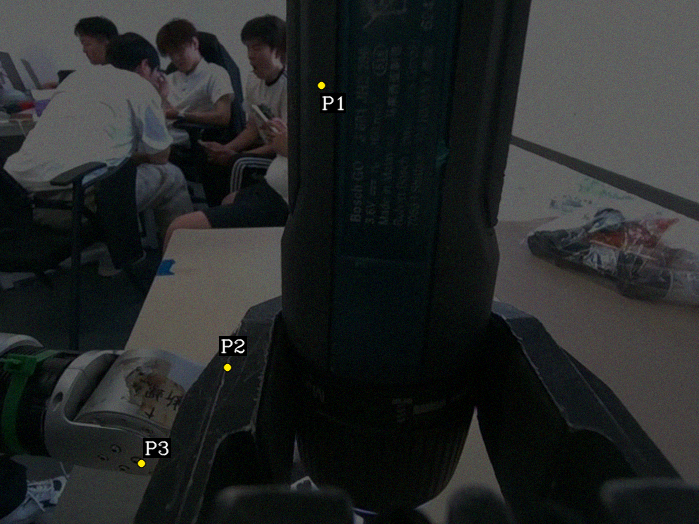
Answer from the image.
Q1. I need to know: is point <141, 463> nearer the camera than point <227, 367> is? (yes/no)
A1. no

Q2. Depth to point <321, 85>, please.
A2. 5.9 centimetres, roughly.

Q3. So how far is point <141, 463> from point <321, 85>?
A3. It comes to 22.9 centimetres.

